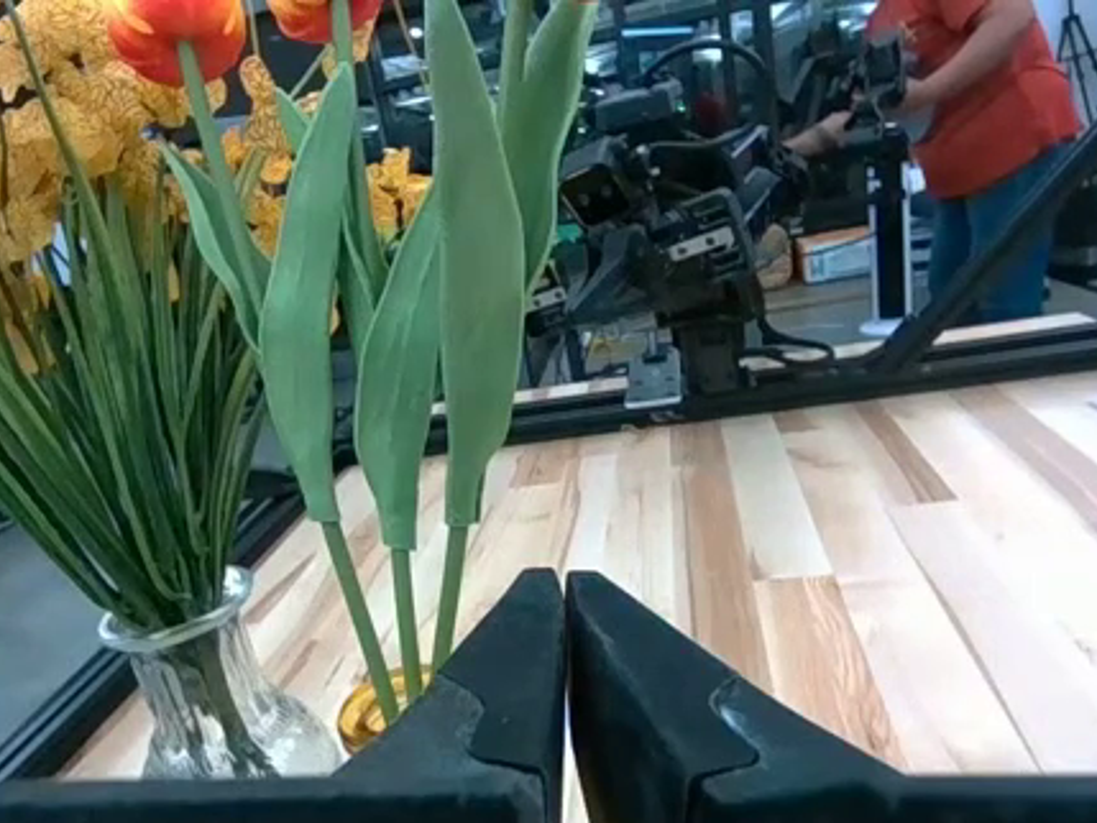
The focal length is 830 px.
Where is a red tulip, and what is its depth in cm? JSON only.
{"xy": [144, 47], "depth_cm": 19.9}
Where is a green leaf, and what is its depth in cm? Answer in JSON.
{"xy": [484, 267], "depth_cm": 15.4}
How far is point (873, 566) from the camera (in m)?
0.46
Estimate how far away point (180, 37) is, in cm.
19.8
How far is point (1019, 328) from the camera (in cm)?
75.9
